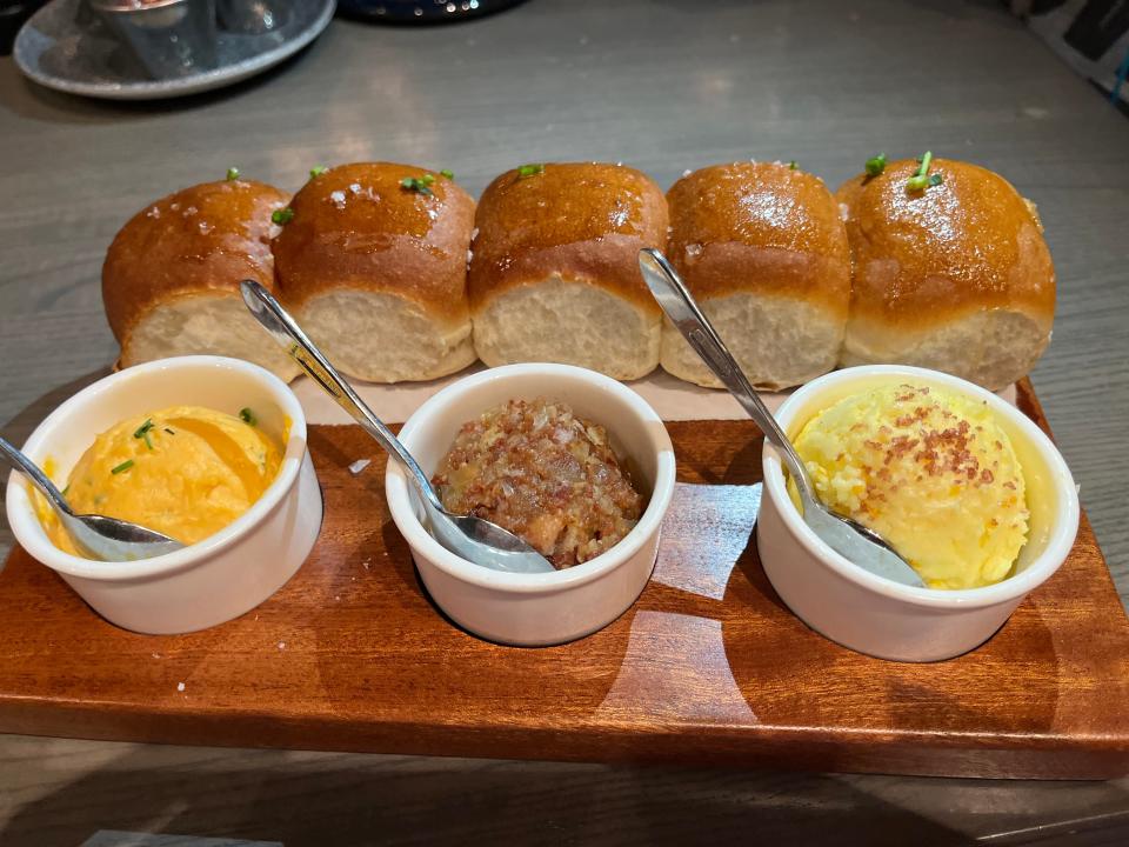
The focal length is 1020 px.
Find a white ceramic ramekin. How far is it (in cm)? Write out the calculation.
Position in the image: (886, 600)
Opposite edges: (761, 562), (1076, 513)
Apparent size = sqrt((1076 - 761)**2 + (562 - 513)**2) = 319 px
Actual size ~ 7.8 cm
Depth = focal length * actual size / apparent size = 1020 * 7.8 / 319 = 24.9 cm
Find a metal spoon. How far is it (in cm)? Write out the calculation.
Position in the image: (745, 393)
Opposite edges: (639, 252), (919, 586)
Apparent size = sqrt((919 - 639)**2 + (586 - 252)**2) = 436 px
Actual size ~ 10.6 cm
Depth = focal length * actual size / apparent size = 1020 * 10.6 / 436 = 24.8 cm
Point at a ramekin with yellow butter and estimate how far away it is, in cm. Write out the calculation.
Position in the image: (921, 506)
Opposite edges: (763, 482), (1074, 537)
Apparent size = sqrt((1074 - 763)**2 + (537 - 482)**2) = 316 px
Actual size ~ 7.7 cm
Depth = focal length * actual size / apparent size = 1020 * 7.7 / 316 = 24.9 cm
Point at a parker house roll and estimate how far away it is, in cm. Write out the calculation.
Position in the image: (948, 272)
Opposite edges: (863, 175), (1023, 373)
Apparent size = sqrt((1023 - 863)**2 + (373 - 175)**2) = 255 px
Actual size ~ 7.8 cm
Depth = focal length * actual size / apparent size = 1020 * 7.8 / 255 = 31.2 cm
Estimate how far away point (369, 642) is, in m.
0.265
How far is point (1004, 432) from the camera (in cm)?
26.9
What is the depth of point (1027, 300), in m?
0.307
